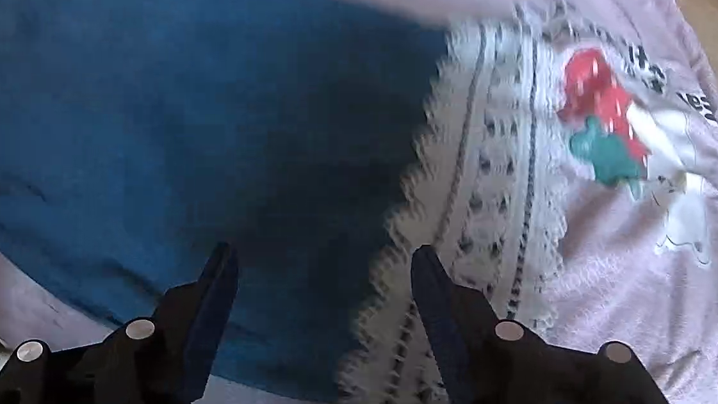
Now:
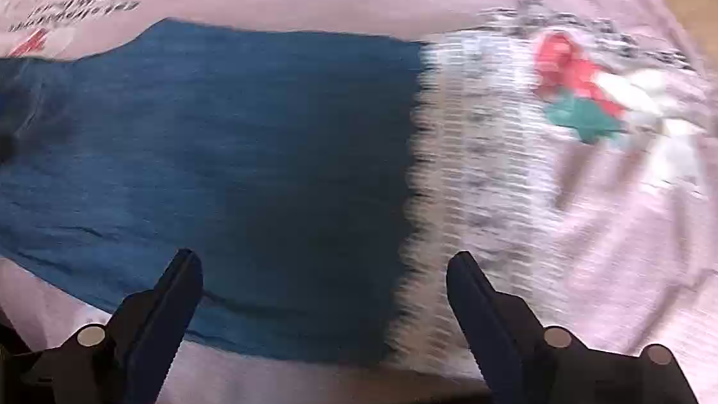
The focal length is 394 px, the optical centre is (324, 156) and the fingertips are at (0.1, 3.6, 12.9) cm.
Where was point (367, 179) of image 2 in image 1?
[352, 171]
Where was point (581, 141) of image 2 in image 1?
[597, 181]
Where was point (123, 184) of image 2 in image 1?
[83, 140]
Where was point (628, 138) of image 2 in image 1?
[644, 187]
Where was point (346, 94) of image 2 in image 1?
[346, 71]
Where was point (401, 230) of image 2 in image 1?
[379, 243]
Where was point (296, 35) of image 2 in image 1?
out of view
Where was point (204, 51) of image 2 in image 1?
out of view
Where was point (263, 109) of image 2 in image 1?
[251, 73]
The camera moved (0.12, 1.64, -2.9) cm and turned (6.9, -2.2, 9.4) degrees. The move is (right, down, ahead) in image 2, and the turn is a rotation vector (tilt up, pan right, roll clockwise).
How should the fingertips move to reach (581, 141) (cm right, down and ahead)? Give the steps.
Match in image 1: (597, 181)
Lens distortion: too large to triangulate
Depth ≈ 18.2 cm
Right of the camera ≈ 14.1 cm
Down from the camera ≈ -0.8 cm
From the fingertips = (right, down, depth) - fingertips = (14.1, -0.8, 18.2) - (0.1, 3.6, 12.9) = (14.0, -4.4, 5.3) cm
If I closed now, would that point be between the fingertips? no
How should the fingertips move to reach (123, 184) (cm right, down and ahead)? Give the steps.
Match in image 1: (83, 140)
Lens distortion: large, but it mostly cancels out here
Corrected for the turn = (83, 140) rotated by (-6.9, 2.2, -9.4) degrees = (106, 225)
Parallax in y = 225 - 184 = 41 px
Pixels from centre = 225 - 156 = 69 px
Depth = (focal length × move down - pixels from centre × move ahead) / parallax = (394 × 1.64 - 69 × (-2.9)) / 41 = (646.16 - (-200.1)) / 41 = 846.26 / 41 = 20.6 cm
Right of the camera ≈ -11.6 cm
Down from the camera ≈ 1.6 cm
From the fingertips = (right, down, depth) - fingertips = (-11.6, 1.6, 20.6) - (0.1, 3.6, 12.9) = (-11.7, -2.0, 7.7) cm
If I closed now, would that point be between the fingertips? no
